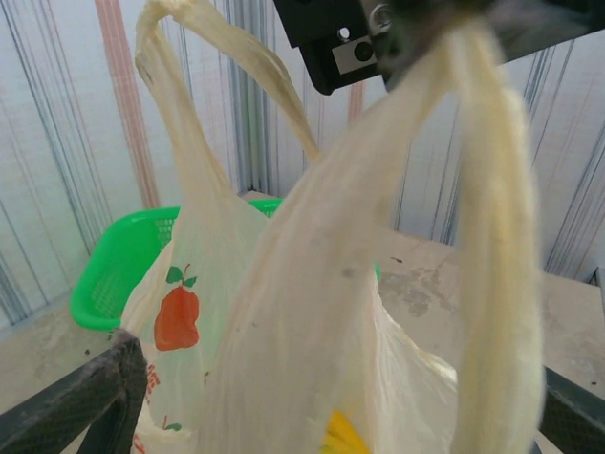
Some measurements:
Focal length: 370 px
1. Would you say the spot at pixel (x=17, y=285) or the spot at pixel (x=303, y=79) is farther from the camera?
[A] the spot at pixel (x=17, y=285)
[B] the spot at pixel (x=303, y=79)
[B]
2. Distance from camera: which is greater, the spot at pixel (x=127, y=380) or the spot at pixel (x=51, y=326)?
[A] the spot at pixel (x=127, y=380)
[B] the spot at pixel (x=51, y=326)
[B]
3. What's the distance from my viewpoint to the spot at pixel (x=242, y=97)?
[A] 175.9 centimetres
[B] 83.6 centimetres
[B]
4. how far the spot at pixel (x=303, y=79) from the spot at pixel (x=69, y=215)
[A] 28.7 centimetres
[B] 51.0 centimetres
[B]
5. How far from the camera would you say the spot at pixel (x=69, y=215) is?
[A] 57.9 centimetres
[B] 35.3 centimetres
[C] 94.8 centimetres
[A]
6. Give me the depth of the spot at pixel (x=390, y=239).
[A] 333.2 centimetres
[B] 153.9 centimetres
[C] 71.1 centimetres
[C]
